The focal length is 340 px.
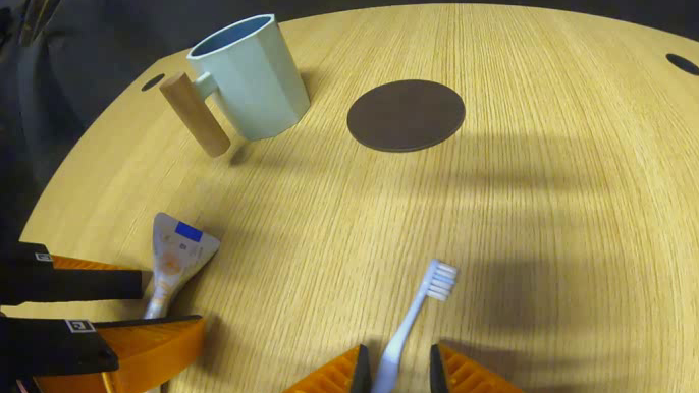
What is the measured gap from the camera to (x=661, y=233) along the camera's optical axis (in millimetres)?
132

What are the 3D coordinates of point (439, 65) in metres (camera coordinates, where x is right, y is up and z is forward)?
(0.084, 0.146, 0.287)

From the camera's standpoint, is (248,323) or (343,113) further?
(343,113)

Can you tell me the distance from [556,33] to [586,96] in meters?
0.153

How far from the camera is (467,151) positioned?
21.3cm

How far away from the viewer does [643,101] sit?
0.643ft

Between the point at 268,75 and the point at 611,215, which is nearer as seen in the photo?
the point at 611,215

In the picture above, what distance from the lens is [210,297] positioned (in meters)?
0.198

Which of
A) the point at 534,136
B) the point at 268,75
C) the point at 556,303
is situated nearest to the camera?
the point at 556,303

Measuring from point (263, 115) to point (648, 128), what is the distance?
32.4cm

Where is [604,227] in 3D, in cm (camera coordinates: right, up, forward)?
(15.0, -2.0, 15.0)

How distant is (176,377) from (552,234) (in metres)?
0.263

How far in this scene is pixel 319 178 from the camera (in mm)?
234

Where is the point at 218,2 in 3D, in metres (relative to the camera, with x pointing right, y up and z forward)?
(-0.261, 0.411, 0.475)

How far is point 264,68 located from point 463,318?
0.234 m

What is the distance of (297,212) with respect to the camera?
220 mm

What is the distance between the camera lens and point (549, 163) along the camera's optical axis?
0.617 feet

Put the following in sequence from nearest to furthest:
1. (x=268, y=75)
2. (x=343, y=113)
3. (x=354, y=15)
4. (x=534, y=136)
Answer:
(x=534, y=136) < (x=268, y=75) < (x=343, y=113) < (x=354, y=15)

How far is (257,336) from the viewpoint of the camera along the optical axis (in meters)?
0.173

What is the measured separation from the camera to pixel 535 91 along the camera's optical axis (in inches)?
9.22

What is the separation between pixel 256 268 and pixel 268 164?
10.0 centimetres

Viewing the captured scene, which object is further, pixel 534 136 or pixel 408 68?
pixel 408 68

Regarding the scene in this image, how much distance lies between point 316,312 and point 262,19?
26.1 centimetres
